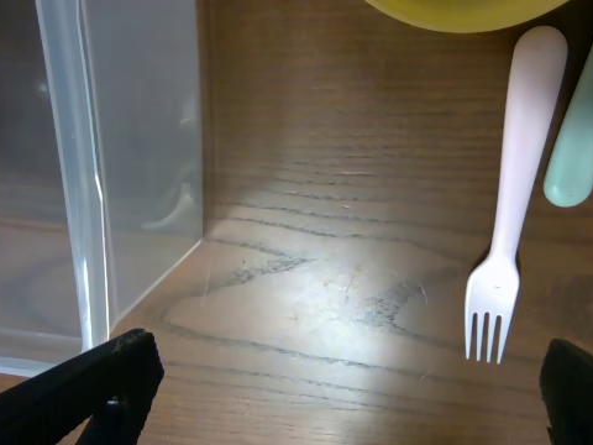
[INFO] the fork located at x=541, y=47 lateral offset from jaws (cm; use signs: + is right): +8.1
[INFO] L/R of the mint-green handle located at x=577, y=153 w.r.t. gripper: right
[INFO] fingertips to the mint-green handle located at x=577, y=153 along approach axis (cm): 10.0
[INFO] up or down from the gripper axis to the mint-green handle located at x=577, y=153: up
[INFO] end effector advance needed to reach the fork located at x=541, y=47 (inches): 4.3
